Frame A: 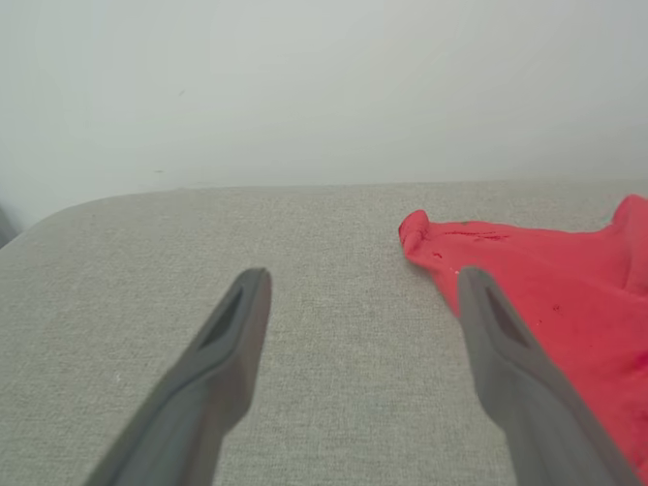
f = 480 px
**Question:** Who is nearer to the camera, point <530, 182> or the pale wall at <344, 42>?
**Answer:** point <530, 182>

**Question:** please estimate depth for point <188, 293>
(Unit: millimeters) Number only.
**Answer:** 328

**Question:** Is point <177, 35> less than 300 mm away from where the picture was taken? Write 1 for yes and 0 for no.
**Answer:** 0

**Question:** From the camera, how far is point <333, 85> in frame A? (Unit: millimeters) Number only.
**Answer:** 601

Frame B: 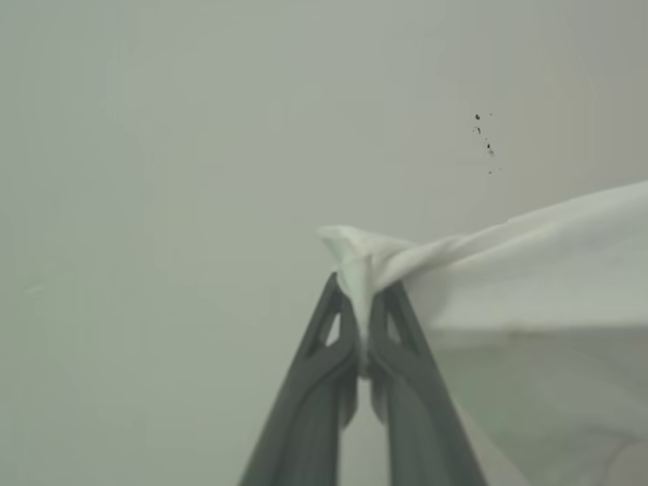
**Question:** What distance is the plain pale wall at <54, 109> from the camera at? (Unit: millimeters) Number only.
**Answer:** 427

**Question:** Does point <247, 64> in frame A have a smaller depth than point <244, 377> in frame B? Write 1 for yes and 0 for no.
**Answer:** 0

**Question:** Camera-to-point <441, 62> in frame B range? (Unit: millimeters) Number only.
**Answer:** 394

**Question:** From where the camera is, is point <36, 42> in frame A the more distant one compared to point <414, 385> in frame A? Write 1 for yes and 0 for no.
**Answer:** 1

